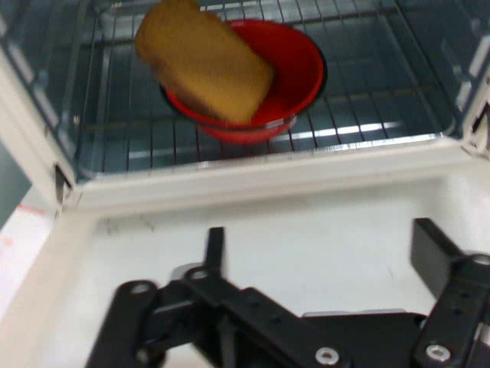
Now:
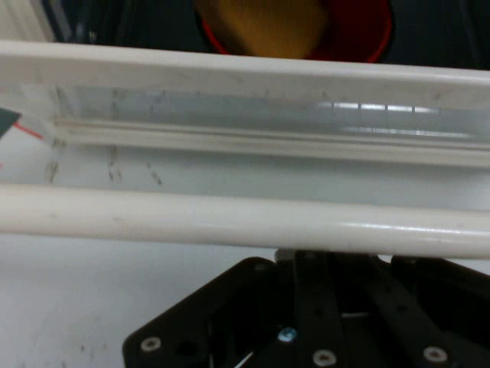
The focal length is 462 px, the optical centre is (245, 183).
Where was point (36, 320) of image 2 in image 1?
out of view
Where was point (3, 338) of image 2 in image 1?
out of view
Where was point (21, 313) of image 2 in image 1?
out of view
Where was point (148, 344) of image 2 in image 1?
on the gripper
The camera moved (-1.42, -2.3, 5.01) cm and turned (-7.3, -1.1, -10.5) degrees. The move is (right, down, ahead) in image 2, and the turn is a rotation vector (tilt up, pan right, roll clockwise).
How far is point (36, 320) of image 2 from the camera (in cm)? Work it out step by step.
Same point in image 1: out of view, so can't triangulate
Depth by eye ≈ 34.9 cm
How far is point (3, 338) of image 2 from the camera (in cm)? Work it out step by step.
Same point in image 1: out of view, so can't triangulate
Depth by eye ≈ 34.1 cm
